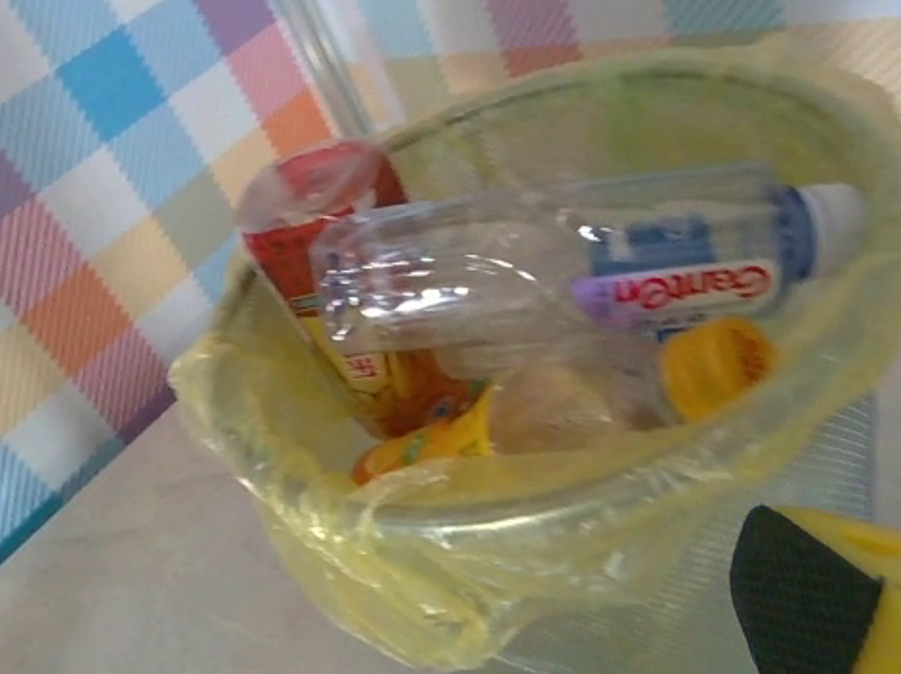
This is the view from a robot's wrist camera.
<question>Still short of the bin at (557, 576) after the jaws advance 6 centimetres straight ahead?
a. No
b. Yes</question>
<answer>b</answer>
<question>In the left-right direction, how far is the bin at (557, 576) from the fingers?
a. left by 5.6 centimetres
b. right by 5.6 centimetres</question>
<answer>b</answer>
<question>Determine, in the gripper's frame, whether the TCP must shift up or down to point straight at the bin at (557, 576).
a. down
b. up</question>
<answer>a</answer>
